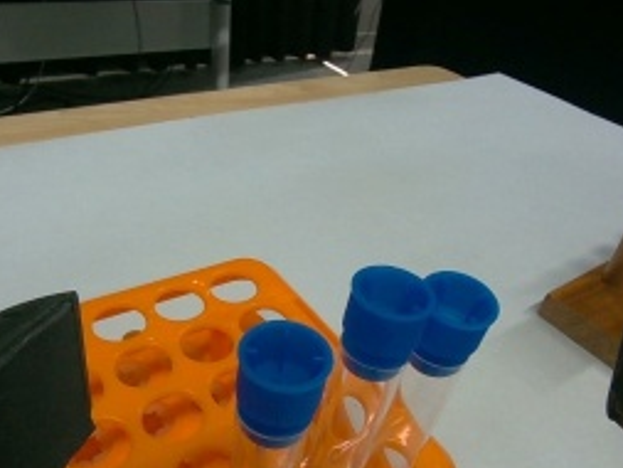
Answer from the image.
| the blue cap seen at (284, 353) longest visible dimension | 0.02 m. |
